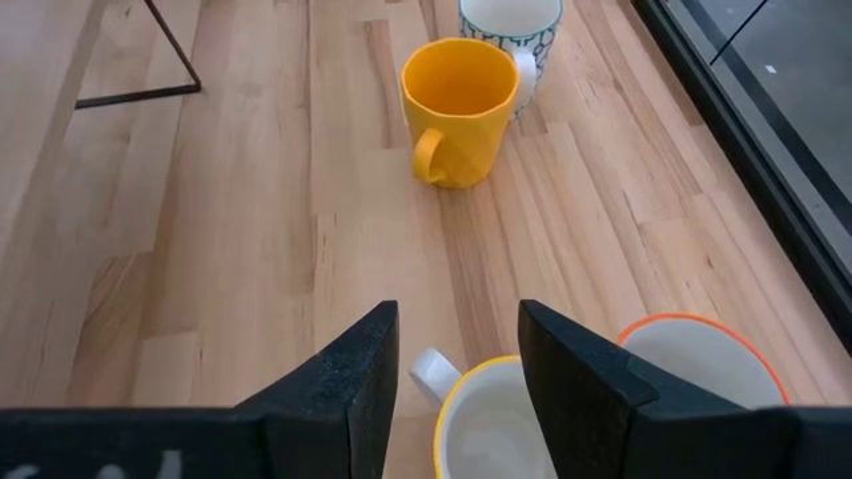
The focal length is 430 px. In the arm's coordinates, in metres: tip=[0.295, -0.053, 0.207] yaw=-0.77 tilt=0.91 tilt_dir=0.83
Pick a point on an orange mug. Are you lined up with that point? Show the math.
Orange mug: pixel (458, 99)
Where the gripper would land if it went straight down: (457, 403)
Offset right in the image ~ 0.010 m
Offset up in the image ~ 0.264 m
Image right, in the arm's axes = (cos(yaw), sin(yaw)) = (cos(-0.77), sin(-0.77)) = (0.718, -0.696)
Image up, in the arm's axes = (-sin(yaw), cos(yaw)) = (0.696, 0.718)
Move = offset right * image right + offset up * image up = 0.010 * (0.718, -0.696) + 0.264 * (0.696, 0.718) = (0.191, 0.183) m
Goal = tip + move = (0.295, -0.053) + (0.191, 0.183) = (0.486, 0.130) m
Length of the move = sqrt(0.191**2 + 0.183**2) = 0.265 m
Lined up (within 0.02 m)? 0.265 >= 0.02, so no
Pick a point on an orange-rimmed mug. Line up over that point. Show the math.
Orange-rimmed mug: pixel (692, 366)
Where the gripper would land if it went straight down: (457, 403)
Offset right in the image ~ 0.128 m
Offset up in the image ~ 0.022 m
Image right, in the arm's axes = (cos(yaw), sin(yaw)) = (cos(-0.77), sin(-0.77)) = (0.718, -0.696)
Image up, in the arm's axes = (-sin(yaw), cos(yaw)) = (0.696, 0.718)
Move = offset right * image right + offset up * image up = 0.128 * (0.718, -0.696) + 0.022 * (0.696, 0.718) = (0.107, -0.073) m
Goal = tip + move = (0.295, -0.053) + (0.107, -0.073) = (0.402, -0.126) m
Length of the move = sqrt(0.107**2 + (-0.073)**2) = 0.130 m
Already lined up (within 0.02 m)? 0.130 >= 0.02, so no
